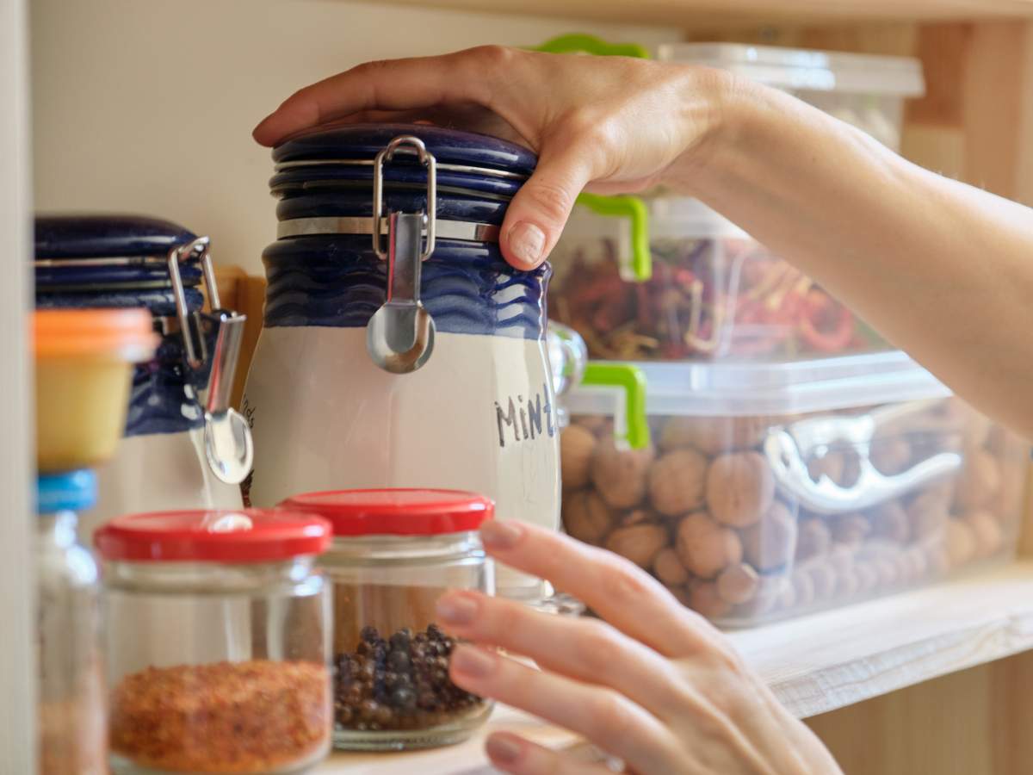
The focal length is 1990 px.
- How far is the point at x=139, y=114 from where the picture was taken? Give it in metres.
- About 0.94 m.
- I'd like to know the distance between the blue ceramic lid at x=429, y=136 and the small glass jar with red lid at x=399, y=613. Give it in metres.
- approx 0.18 m
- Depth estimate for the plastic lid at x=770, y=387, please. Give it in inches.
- Roughly 39 in.
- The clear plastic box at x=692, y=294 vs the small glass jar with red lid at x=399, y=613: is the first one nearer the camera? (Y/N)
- N
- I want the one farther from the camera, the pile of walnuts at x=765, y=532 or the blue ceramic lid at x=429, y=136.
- The pile of walnuts is further away.
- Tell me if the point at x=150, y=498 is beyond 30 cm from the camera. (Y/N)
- Y
